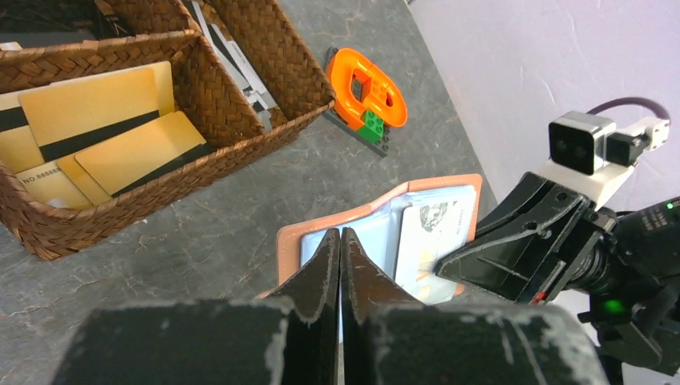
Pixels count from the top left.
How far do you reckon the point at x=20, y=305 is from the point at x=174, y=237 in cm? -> 9.6 cm
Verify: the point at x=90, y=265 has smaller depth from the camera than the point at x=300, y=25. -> yes
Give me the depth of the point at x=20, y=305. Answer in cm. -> 20.3 cm
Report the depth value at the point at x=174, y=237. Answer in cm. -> 27.4 cm
